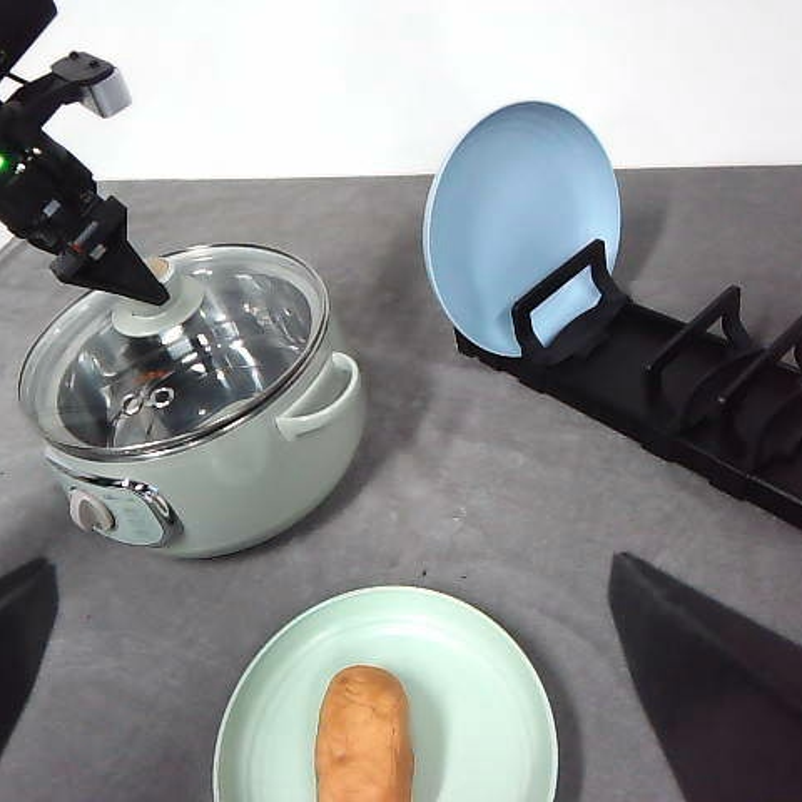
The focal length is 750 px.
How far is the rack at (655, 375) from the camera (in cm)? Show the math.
Real span ≈ 13.1 cm
Edges: (652, 450), (738, 288)
Apparent span = √((738 - 652)² + (450 - 288)²) = 183 px
Distance from the camera = focal length × real span / apparent span = 750 × 13.1 / 183 = 53.7 cm
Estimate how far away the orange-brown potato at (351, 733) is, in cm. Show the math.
Real span ≈ 5.0 cm
Edges: (318, 733), (408, 733)
Apparent span = 408 - 318 = 90 px
Distance from the camera = focal length × real span / apparent span = 750 × 5.0 / 90 = 41.7 cm
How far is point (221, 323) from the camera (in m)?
0.641
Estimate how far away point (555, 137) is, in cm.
61.7
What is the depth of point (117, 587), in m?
0.595
